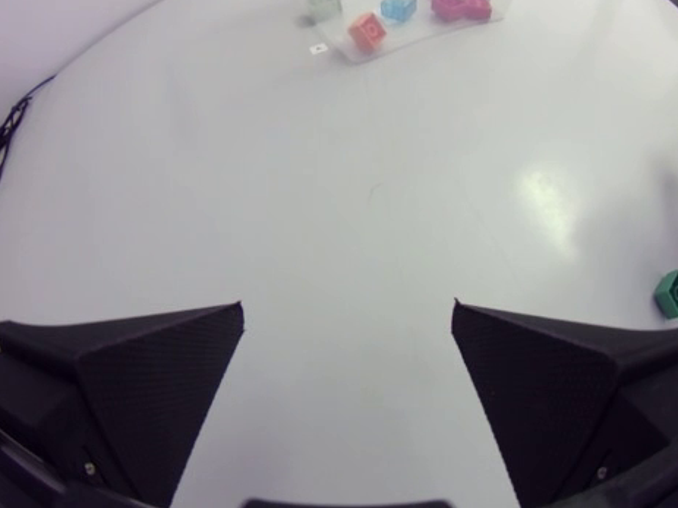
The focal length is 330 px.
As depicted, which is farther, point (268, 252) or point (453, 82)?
point (453, 82)

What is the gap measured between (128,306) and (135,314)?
0.47 inches

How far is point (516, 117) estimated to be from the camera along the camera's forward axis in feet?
0.855

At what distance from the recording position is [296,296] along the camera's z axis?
0.242m

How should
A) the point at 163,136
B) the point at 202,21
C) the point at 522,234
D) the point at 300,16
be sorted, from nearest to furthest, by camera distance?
the point at 522,234, the point at 163,136, the point at 300,16, the point at 202,21

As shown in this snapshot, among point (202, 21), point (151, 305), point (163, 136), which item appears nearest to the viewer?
point (151, 305)

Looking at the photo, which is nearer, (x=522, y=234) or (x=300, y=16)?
(x=522, y=234)

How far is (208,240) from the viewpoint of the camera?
264mm

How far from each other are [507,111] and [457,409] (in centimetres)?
26.1

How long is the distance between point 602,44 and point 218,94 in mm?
512

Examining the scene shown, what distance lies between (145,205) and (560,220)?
0.377 meters

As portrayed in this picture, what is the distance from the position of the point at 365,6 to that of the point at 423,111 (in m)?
0.192

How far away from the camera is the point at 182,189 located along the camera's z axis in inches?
11.11

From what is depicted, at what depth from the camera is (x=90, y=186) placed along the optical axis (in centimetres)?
30.6

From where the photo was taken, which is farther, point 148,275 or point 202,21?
point 202,21

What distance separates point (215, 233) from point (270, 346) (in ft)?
0.342

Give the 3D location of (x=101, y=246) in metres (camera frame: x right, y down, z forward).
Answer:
(-0.244, -0.002, 0.279)

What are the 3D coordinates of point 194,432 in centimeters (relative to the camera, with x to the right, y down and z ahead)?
(-3.9, 4.9, 7.4)

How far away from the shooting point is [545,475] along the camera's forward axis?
0.050 meters

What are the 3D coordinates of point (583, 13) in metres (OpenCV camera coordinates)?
(0.377, -0.357, 0.300)

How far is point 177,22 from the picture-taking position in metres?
0.381

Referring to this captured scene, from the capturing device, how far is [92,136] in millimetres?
331

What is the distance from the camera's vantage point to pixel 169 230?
0.273 m
